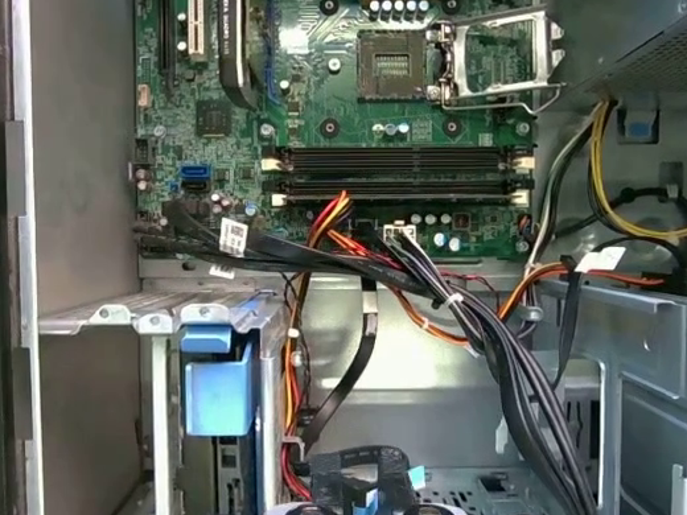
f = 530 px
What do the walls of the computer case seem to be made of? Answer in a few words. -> Grey sheet metal
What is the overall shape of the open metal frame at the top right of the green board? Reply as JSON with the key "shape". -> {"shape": "rectangular"}
How far into the scene is the spot at pixel (65, 255), counting from the camera (centimeters)? Leave out the unit. -> 23.7
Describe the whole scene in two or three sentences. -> The photo looks into an open metal computer case with a green circuit board at the top. Bundles of black, orange, red and yellow cables run across the middle and down the right side. A blue plastic part sits at the lower left, and part of a dark gripper shows at the bottom edge.
I want the one farther from the camera, the point near (219, 379) or the spot at pixel (589, 410). -> spot at pixel (589, 410)
In terms of distance from the camera, does the spot at pixel (3, 49) exceed the spot at pixel (465, 425)? (yes/no) -> no
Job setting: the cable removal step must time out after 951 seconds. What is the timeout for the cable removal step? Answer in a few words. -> 951 seconds
